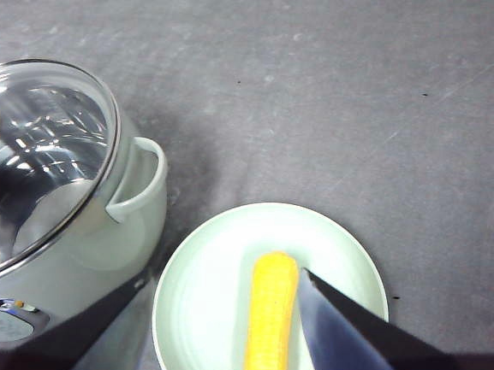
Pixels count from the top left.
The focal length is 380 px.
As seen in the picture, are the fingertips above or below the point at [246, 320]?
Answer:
above
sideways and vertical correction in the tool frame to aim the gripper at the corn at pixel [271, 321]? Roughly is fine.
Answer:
right by 1 in, then down by 5 in
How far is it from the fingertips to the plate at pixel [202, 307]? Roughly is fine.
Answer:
9 in
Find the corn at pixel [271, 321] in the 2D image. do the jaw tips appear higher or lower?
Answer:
higher
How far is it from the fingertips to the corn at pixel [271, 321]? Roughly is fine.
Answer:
7 in
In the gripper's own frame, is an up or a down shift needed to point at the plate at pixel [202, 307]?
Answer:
down
